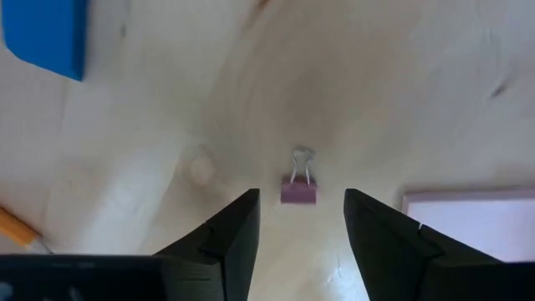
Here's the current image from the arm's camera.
To center the small blue eraser at (43, 24) on the gripper's axis, what sideways and vertical motion is required? Slide 7.9 centimeters left and 6.4 centimeters up.
